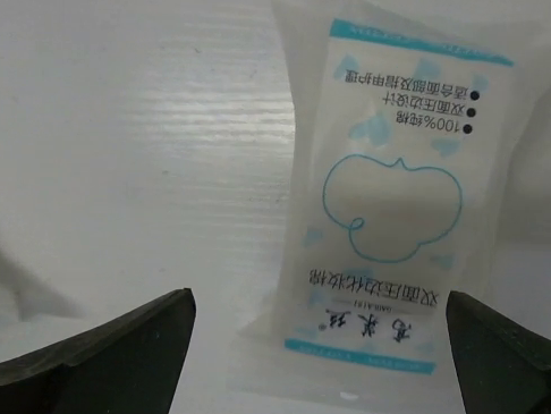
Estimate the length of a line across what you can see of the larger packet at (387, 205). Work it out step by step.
Real size ≈ 17.3 cm
Opposite edges: (351, 405), (422, 21)
Apparent size = √((422 − 351)² + (405 − 21)²) = 391 px
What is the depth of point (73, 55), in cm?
19.1
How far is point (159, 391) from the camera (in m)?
0.123
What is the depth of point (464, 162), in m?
0.145
